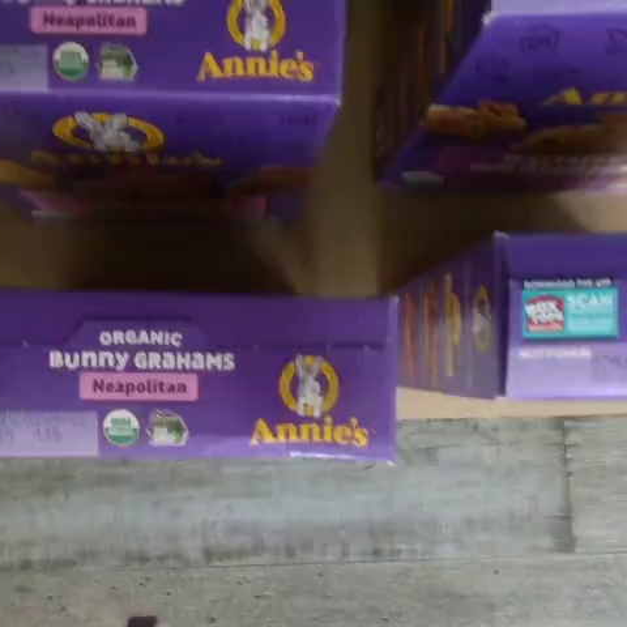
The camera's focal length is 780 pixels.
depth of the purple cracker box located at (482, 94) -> Roughly 10.6 inches from the viewpoint.
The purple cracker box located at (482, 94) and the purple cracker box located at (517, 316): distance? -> My estimate is 3.9 inches.
